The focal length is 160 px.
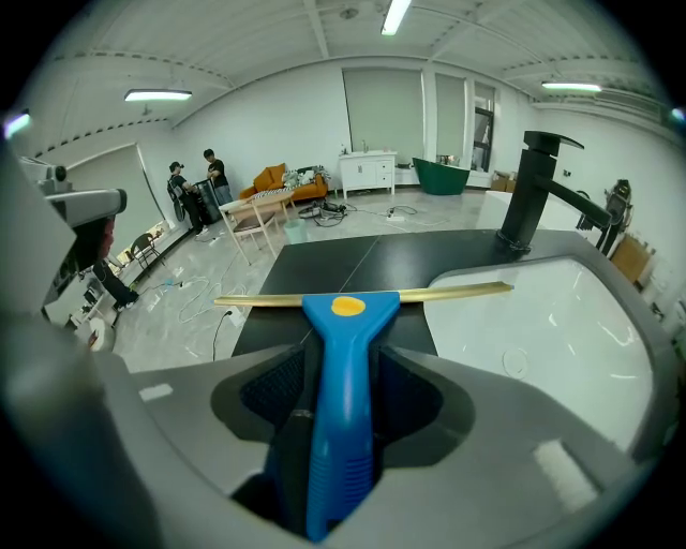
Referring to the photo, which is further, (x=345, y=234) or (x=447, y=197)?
(x=447, y=197)

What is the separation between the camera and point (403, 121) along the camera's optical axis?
245.3 centimetres

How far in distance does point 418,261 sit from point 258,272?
5.269 ft

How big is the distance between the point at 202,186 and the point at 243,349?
459.4 cm

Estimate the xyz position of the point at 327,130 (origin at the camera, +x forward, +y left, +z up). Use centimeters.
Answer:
(255.8, 32.7, 266.6)

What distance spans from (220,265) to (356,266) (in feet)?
7.086

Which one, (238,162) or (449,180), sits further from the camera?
(238,162)

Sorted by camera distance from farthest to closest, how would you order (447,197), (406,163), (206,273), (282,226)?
(406,163) > (447,197) > (282,226) > (206,273)

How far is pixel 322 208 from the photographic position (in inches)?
91.06

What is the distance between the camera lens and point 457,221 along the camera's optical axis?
1.858 m

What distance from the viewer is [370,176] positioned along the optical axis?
106.72 inches

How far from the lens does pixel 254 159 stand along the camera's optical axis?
2.825 m

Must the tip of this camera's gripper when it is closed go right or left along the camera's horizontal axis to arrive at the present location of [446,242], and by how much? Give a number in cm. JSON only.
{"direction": "right", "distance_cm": 17.3}

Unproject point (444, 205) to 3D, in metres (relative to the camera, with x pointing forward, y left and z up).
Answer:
(2.318, -1.632, 1.040)

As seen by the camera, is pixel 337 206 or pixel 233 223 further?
pixel 233 223

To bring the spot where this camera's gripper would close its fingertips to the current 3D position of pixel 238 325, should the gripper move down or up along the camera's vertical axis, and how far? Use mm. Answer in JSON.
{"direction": "down", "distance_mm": 358}

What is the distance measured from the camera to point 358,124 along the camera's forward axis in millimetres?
2547

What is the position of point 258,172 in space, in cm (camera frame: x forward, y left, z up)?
(300.8, 187.3, 211.8)

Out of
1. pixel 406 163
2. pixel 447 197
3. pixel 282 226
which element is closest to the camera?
pixel 282 226

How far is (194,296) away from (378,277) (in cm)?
200.0

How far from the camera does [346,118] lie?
2411 mm

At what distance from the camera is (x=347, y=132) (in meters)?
2.585

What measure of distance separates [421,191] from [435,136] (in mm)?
1221

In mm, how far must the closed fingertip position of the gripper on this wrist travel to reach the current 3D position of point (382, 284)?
105

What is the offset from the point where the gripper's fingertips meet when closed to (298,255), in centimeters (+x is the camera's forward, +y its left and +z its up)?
(14.7, 6.7, 7.4)

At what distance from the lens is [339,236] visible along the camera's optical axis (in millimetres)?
1847

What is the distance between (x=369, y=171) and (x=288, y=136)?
1770 mm
